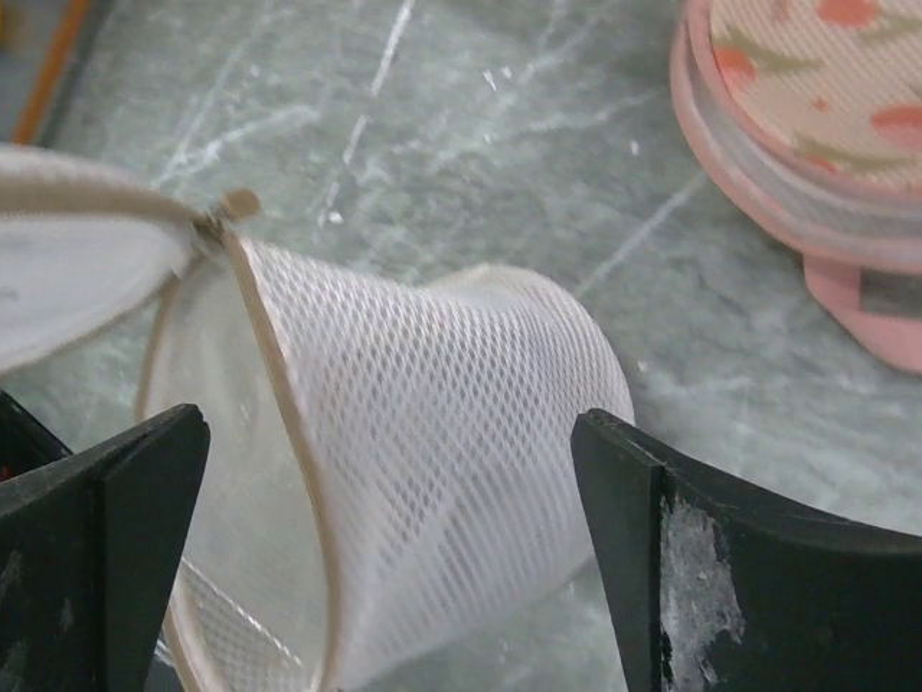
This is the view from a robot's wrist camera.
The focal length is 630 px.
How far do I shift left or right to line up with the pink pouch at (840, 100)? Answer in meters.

Right: 0.176 meters.

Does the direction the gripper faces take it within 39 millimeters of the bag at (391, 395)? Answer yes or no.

Yes.

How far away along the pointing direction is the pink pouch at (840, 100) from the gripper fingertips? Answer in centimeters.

Roughly 15.2 centimeters.

